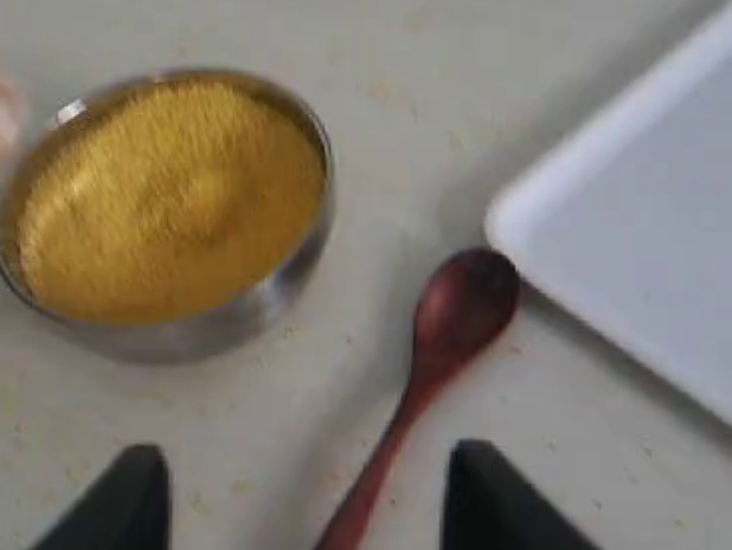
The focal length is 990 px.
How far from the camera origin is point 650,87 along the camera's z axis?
0.469 meters

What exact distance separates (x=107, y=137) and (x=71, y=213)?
0.041 meters

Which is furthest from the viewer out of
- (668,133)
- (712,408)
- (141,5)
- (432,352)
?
(141,5)

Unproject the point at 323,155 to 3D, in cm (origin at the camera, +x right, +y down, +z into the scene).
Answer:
(-1.7, -4.8, 39.4)

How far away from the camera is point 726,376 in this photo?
0.384 meters

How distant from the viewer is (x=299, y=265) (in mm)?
370

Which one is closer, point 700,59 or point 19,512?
point 19,512

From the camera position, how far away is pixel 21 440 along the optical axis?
1.309 feet

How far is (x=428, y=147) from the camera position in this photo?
47.4 cm

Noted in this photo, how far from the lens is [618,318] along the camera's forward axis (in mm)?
402

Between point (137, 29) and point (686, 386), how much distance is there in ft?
1.169

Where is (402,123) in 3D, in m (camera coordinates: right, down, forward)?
(0.018, -0.075, 0.486)

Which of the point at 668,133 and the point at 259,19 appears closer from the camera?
the point at 668,133

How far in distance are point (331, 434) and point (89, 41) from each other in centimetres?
29.3

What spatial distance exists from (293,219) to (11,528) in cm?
16.2

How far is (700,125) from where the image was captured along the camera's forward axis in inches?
18.16

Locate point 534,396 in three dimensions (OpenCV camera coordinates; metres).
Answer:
(0.065, 0.047, 0.389)

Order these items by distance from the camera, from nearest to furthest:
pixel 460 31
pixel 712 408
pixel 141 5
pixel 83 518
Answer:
pixel 83 518 → pixel 712 408 → pixel 460 31 → pixel 141 5

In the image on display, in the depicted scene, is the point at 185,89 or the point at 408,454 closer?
the point at 408,454

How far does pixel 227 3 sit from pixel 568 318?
0.282m

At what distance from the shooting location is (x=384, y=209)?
454 millimetres

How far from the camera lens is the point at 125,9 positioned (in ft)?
1.865
